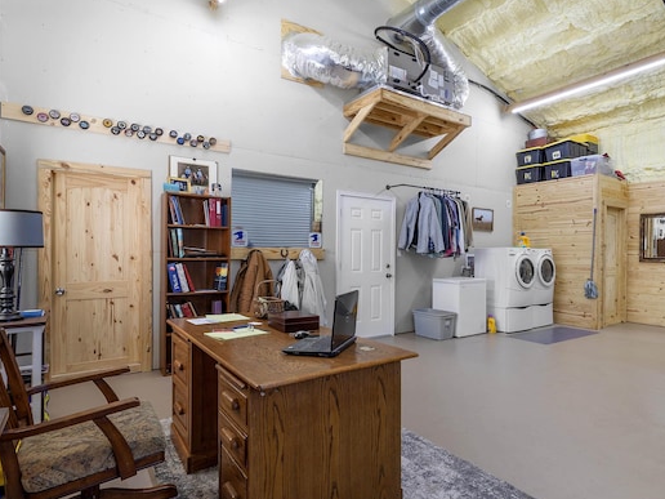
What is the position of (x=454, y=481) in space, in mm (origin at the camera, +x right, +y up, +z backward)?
(638, -1210, -2069)

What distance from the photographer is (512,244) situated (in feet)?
23.6

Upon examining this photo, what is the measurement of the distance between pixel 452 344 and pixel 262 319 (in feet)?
10.6

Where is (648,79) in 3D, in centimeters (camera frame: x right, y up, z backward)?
(474, 255, -585)

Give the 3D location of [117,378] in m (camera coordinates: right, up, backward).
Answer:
(-1.96, -1.19, -3.90)

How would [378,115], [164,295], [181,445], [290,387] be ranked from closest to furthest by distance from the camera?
[290,387]
[181,445]
[164,295]
[378,115]

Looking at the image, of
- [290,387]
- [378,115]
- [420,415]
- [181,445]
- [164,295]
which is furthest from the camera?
[378,115]

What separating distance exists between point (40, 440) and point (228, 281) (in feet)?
8.69

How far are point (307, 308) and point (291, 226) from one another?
3.49 ft

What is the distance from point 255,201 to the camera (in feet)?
15.9

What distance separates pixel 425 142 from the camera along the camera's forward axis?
612 cm

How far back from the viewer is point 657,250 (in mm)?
6235

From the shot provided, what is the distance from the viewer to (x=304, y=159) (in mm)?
5074

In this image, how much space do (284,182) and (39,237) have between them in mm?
2766

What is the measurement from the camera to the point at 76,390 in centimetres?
364

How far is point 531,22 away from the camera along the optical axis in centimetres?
564

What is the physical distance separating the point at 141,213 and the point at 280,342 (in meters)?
2.77

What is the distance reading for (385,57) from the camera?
491 centimetres

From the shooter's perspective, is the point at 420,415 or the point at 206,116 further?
the point at 206,116

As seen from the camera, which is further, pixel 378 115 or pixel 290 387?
pixel 378 115

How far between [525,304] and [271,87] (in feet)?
15.3

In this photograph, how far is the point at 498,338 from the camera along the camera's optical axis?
5.46 m
